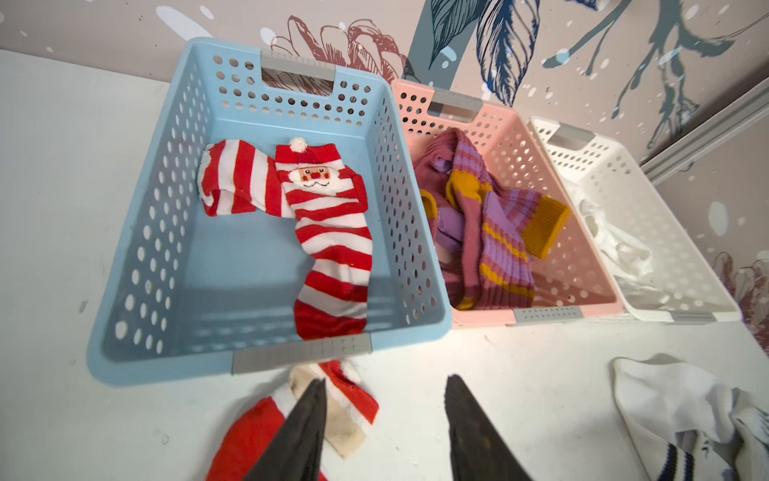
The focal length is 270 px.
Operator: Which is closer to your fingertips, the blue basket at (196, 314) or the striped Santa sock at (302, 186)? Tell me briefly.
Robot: Closer one's the blue basket.
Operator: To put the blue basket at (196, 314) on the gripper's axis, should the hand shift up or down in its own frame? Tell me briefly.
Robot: Move the gripper down.
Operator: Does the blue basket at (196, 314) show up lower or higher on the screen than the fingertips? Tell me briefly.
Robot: In the image, the blue basket at (196, 314) appears higher than the fingertips.
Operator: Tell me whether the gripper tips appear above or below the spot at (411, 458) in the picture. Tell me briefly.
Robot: In the picture, the gripper tips are above the spot at (411, 458).
